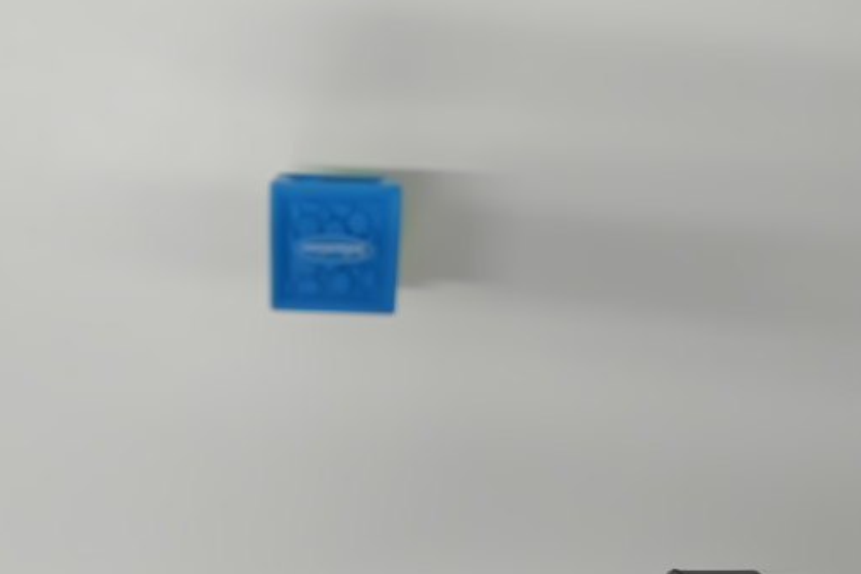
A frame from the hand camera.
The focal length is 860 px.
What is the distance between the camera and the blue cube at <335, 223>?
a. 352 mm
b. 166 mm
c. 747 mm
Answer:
a. 352 mm
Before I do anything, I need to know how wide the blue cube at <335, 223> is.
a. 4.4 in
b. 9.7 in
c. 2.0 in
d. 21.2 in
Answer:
c. 2.0 in
